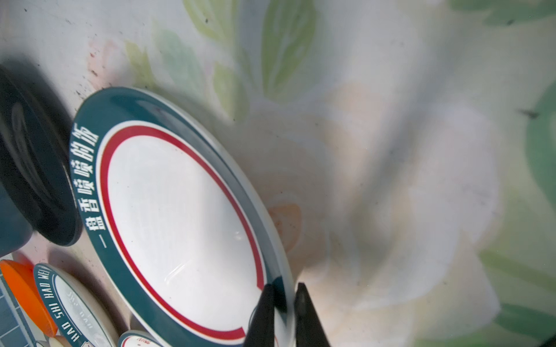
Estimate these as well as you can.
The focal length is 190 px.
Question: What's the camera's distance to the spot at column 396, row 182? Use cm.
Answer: 7.5 centimeters

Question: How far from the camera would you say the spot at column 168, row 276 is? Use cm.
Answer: 14.6 centimeters

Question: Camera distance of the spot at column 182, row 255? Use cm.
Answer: 13.2 centimeters

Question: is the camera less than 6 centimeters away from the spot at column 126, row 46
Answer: No

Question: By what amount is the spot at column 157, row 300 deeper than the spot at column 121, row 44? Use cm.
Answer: 4.5 centimeters

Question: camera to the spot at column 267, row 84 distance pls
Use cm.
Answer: 8.4 centimeters

